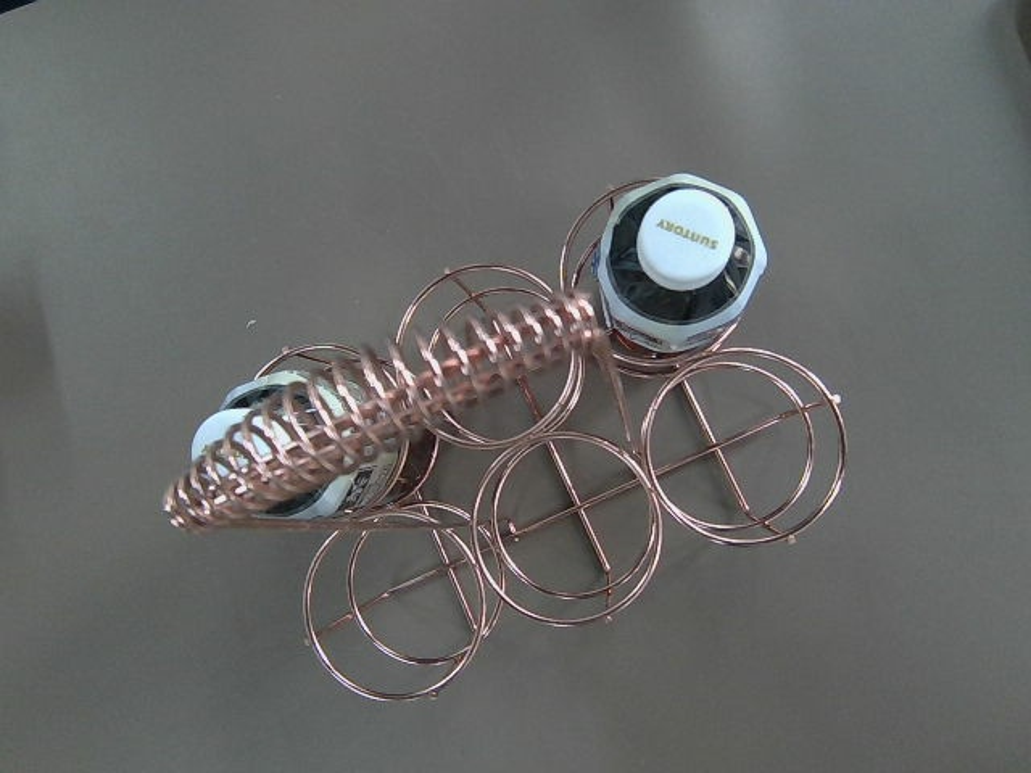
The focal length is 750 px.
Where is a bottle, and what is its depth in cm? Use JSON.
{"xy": [682, 253], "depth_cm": 24.1}
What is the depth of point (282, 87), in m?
0.49
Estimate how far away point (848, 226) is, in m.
0.44
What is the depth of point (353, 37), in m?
0.49
